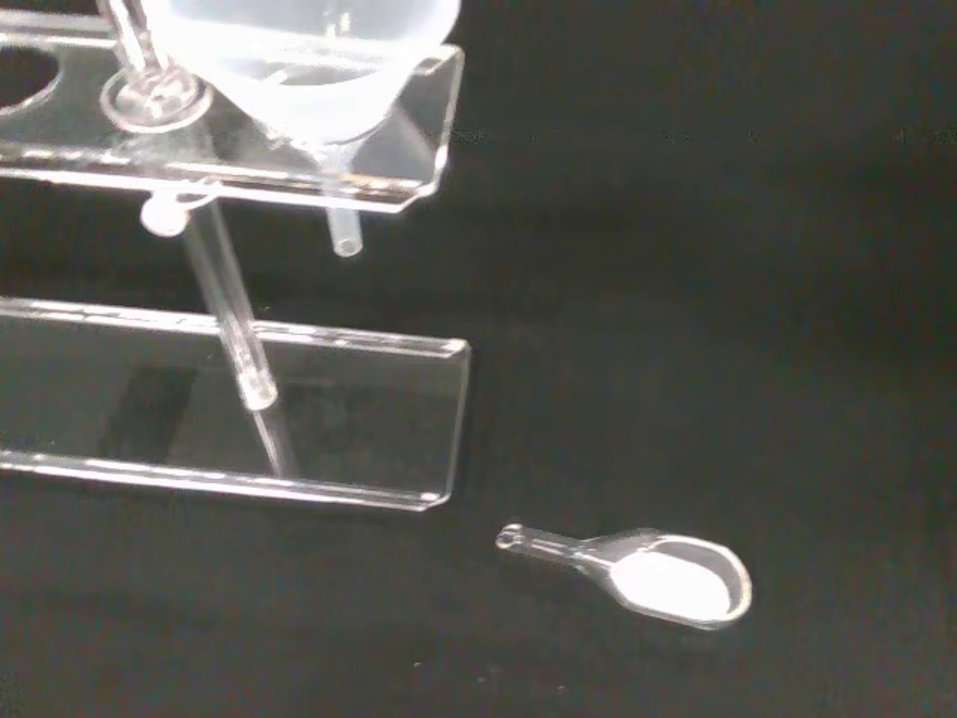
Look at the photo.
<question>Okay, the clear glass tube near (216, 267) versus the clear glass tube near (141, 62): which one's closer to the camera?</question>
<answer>clear glass tube near (141, 62)</answer>
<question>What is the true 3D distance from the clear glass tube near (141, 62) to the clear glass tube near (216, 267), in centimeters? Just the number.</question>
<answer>8.9</answer>
